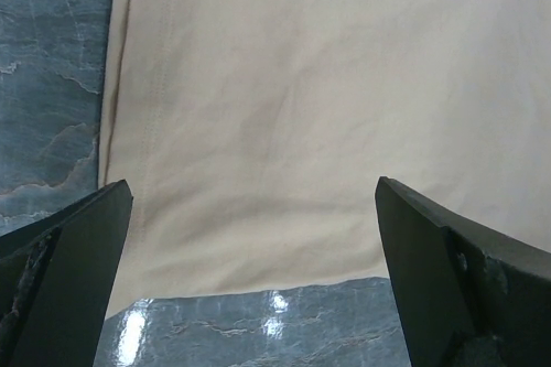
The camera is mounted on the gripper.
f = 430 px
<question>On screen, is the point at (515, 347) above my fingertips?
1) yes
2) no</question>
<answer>2</answer>
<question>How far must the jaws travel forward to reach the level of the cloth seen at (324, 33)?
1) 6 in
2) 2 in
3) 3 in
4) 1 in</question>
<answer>1</answer>
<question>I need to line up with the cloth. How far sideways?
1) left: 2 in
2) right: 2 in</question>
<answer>2</answer>
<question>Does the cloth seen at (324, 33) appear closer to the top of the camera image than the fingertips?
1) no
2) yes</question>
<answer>2</answer>
